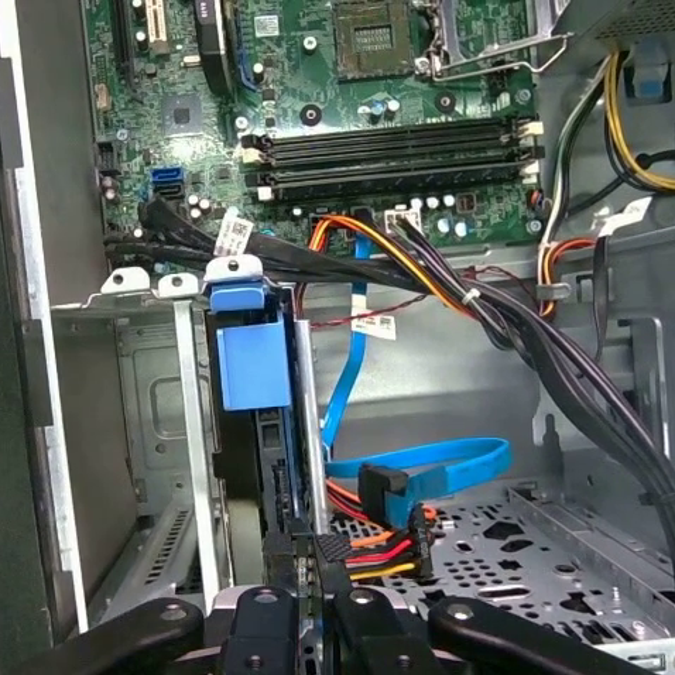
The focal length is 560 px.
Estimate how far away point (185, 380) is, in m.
0.179
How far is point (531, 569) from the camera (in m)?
0.244
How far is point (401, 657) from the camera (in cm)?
8.6
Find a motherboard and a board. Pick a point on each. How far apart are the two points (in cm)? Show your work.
Motherboard: at (288, 112), depth ≈ 31.1 cm
Board: at (137, 127), depth ≈ 31.1 cm
Offset in the image plane ≈ 8.4 cm
Depth offset = 31.1 - 31.1 = 0.0 cm
Distance = √(offset in the image plane² + depth offset²) = √(8.4² + 0.0²) = 8.4 cm
